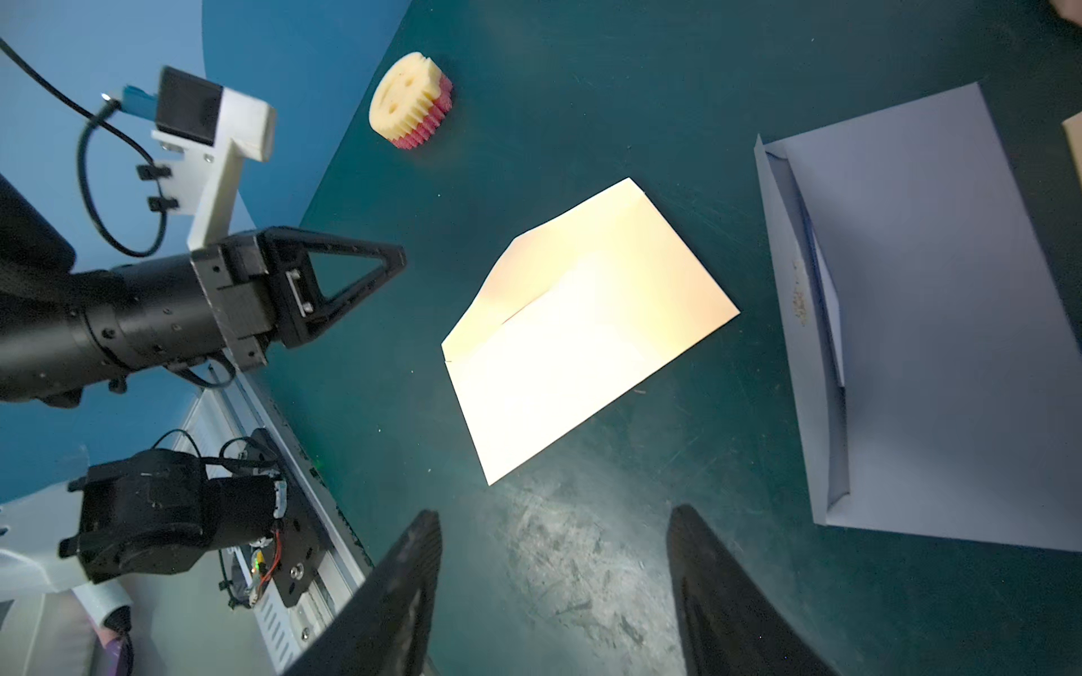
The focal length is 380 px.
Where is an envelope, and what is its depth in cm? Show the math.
Pixel: (586, 327)
Edge pixels: (456, 394), (680, 239)
Apparent size = sqrt((680 - 456)**2 + (394 - 239)**2) = 272 px
Physical size ~ 22.2 cm
Depth = focal length * physical size / apparent size = 380 * 22.2 / 272 = 31.0 cm
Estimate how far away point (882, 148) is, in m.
0.226
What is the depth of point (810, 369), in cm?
21.7
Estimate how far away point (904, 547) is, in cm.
18.1
